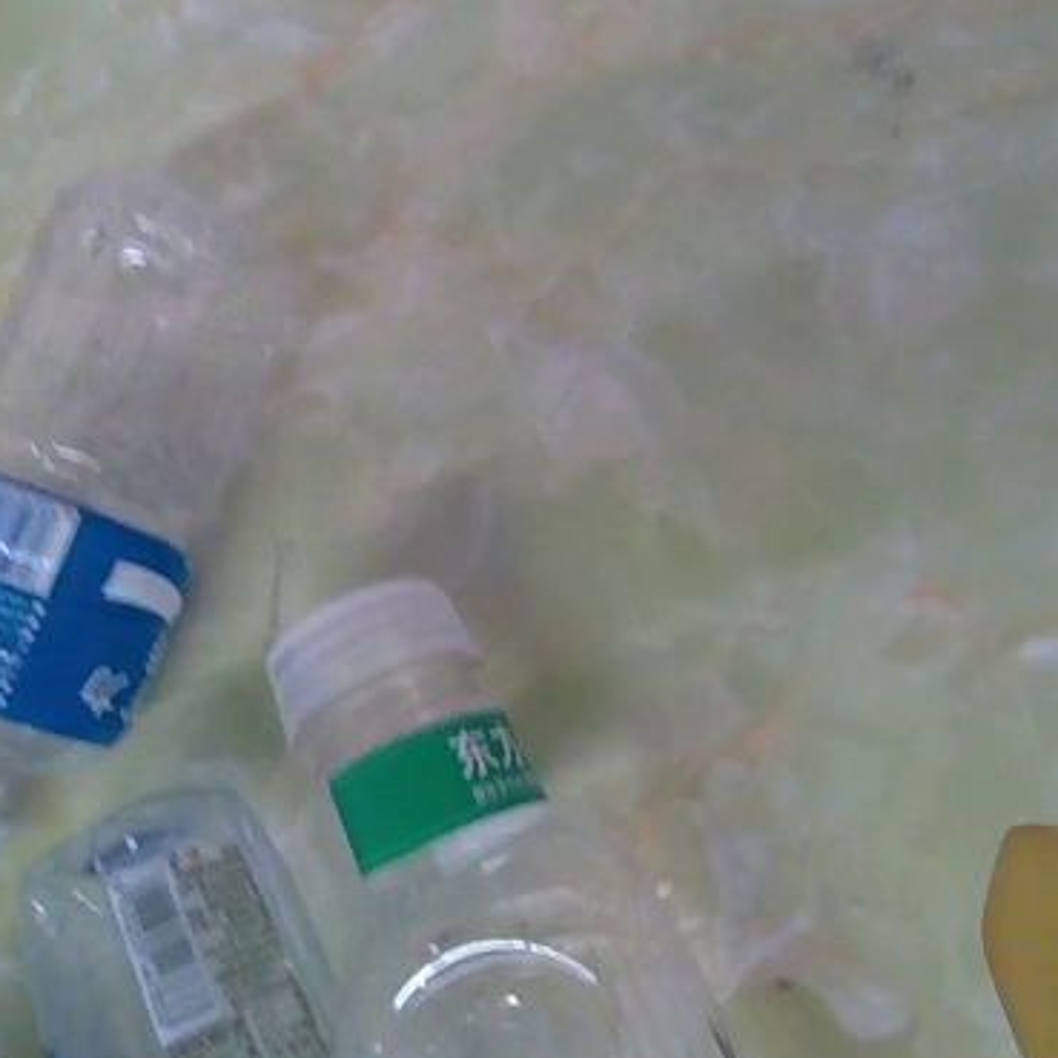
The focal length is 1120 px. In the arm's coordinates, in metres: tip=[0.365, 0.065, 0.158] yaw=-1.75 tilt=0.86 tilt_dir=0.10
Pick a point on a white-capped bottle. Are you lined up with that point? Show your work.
White-capped bottle: at (27, 594)
Where the gripper would land if it went straight down: (625, 900)
Error right in the picture ≈ -0.109 m
Error up in the picture ≈ 0.059 m
Picture right, in the arm's axes = (cos(yaw), sin(yaw)) = (cos(-1.75), sin(-1.75)) = (-0.178, -0.984)
Picture up, in the arm's axes = (-sin(yaw), cos(yaw)) = (0.984, -0.178)
Move = error right * picture right + error up * picture up = -0.109 * (-0.178, -0.984) + 0.059 * (0.984, -0.178) = (0.077, 0.097) m
Goal = tip + move = (0.365, 0.065) + (0.077, 0.097) = (0.442, 0.162) m
Length of the move = sqrt(0.077^2 + 0.097^2) = 0.124 m
Lined up (within 0.02 m)? 0.124 >= 0.02, so no
